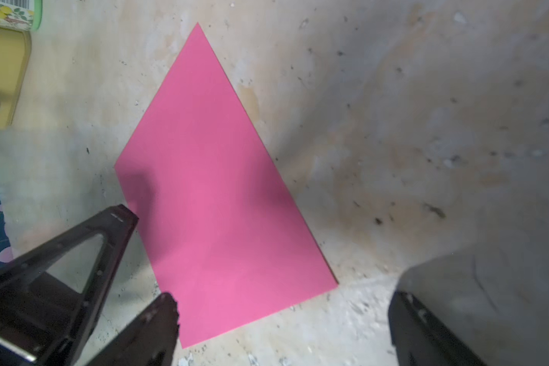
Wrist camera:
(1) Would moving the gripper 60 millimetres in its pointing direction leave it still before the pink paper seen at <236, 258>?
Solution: No
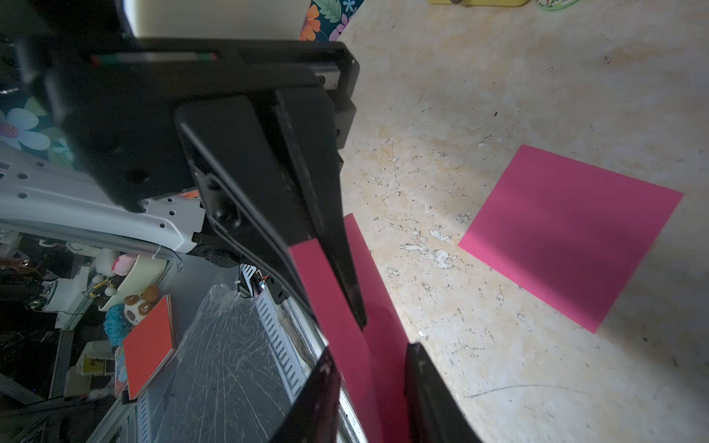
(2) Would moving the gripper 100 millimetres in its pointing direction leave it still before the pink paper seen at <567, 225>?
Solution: Yes
